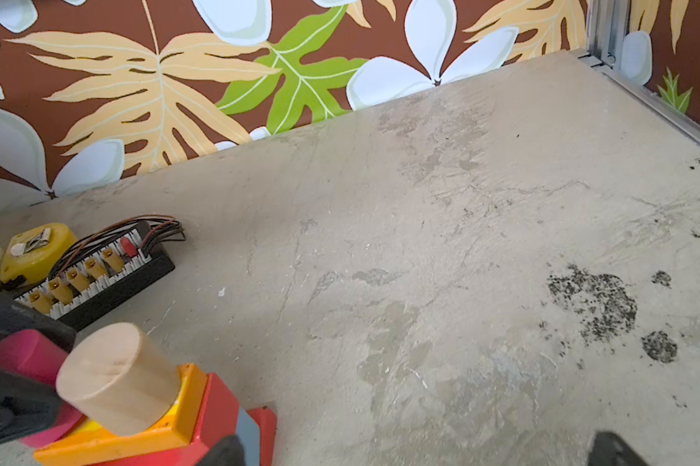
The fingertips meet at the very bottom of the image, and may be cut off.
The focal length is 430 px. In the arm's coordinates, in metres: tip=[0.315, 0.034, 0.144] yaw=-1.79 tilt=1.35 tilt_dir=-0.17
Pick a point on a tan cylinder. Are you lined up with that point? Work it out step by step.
Tan cylinder: at (117, 377)
Where the gripper would land if lowered straight down: below the image
Gap right in the image ≈ -0.106 m
Gap up in the image ≈ 0.041 m
Image right, in the arm's axes = (cos(yaw), sin(yaw)) = (cos(-1.79), sin(-1.79)) = (-0.217, -0.976)
Image up, in the arm's axes = (-sin(yaw), cos(yaw)) = (0.976, -0.217)
Move = gap right × image right + gap up × image up = -0.106 × (-0.217, -0.976) + 0.041 × (0.976, -0.217) = (0.063, 0.095) m
Target = tip + move = (0.315, 0.034) + (0.063, 0.095) = (0.378, 0.129) m
Length of the move = √(0.063² + 0.095²) = 0.114 m
Lined up (within 0.02 m)? 0.114 ≥ 0.02, so no
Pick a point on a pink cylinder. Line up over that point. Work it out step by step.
Pink cylinder: at (24, 358)
Where the gripper would land if lowered straight down: below the image
Gap right in the image ≈ -0.144 m
Gap up in the image ≈ 0.048 m
Image right, in the arm's axes = (cos(yaw), sin(yaw)) = (cos(-1.79), sin(-1.79)) = (-0.217, -0.976)
Image up, in the arm's axes = (-sin(yaw), cos(yaw)) = (0.976, -0.217)
Move = gap right × image right + gap up × image up = -0.144 × (-0.217, -0.976) + 0.048 × (0.976, -0.217) = (0.078, 0.130) m
Target = tip + move = (0.315, 0.034) + (0.078, 0.130) = (0.393, 0.164) m
Length of the move = √(0.078² + 0.130²) = 0.152 m
Lined up already (within 0.02 m)? 0.152 ≥ 0.02, so no
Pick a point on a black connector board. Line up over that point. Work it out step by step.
Black connector board: at (100, 276)
Where the gripper would land if lowered straight down: below the image
Gap right in the image ≈ -0.285 m
Gap up in the image ≈ 0.204 m
Image right, in the arm's axes = (cos(yaw), sin(yaw)) = (cos(-1.79), sin(-1.79)) = (-0.217, -0.976)
Image up, in the arm's axes = (-sin(yaw), cos(yaw)) = (0.976, -0.217)
Move = gap right × image right + gap up × image up = -0.285 × (-0.217, -0.976) + 0.204 × (0.976, -0.217) = (0.261, 0.234) m
Target = tip + move = (0.315, 0.034) + (0.261, 0.234) = (0.576, 0.268) m
Length of the move = √(0.261² + 0.234²) = 0.351 m
Lined up already (within 0.02 m)? 0.351 ≥ 0.02, so no
